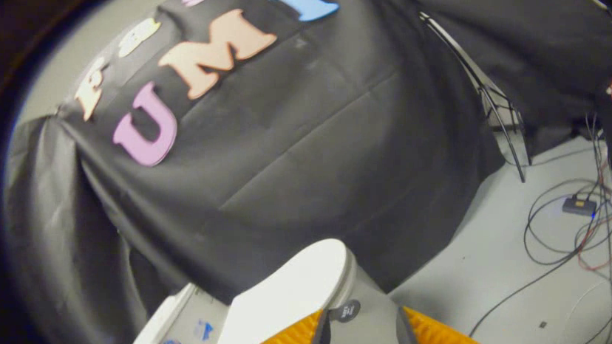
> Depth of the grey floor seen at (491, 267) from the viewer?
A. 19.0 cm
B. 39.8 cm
B
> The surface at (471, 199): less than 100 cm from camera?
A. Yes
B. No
A
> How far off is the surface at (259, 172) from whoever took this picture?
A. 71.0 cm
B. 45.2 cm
A
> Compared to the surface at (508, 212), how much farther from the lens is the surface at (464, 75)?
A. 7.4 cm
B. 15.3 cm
B
